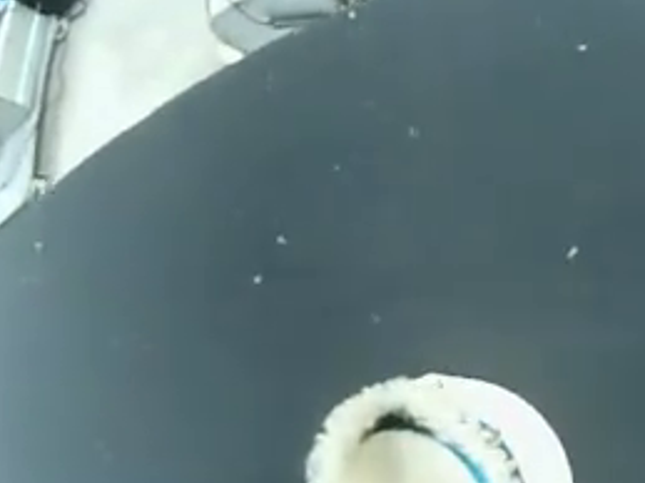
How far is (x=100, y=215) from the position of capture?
0.272 m

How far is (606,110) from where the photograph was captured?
6.26 inches

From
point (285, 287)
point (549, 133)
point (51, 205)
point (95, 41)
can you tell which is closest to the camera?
point (549, 133)

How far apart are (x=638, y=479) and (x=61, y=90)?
199.0cm

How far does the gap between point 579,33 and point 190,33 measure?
1415mm

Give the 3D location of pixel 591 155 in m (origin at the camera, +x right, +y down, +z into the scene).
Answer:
(0.088, -0.031, 0.159)

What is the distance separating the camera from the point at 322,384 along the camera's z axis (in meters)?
0.190

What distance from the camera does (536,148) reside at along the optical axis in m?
0.168

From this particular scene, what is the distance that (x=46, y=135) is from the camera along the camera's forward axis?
66.00 inches

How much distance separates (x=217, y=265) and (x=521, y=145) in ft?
0.430

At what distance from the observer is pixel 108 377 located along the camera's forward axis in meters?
0.250

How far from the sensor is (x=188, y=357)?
224mm

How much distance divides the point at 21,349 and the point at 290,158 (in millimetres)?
226

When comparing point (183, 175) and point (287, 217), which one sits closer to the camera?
point (287, 217)

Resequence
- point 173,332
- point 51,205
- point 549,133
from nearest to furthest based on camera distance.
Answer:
point 549,133, point 173,332, point 51,205

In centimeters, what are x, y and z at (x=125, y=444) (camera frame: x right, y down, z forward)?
(-10.4, 9.4, 23.8)

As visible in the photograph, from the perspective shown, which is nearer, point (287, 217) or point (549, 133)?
point (549, 133)

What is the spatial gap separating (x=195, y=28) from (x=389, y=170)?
54.73 inches

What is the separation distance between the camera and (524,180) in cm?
16.8

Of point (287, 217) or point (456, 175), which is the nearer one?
point (456, 175)

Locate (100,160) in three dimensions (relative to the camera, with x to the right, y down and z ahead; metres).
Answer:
(-0.129, -0.049, 0.282)

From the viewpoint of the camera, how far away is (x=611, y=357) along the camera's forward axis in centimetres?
14.4

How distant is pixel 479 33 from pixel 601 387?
0.452 ft
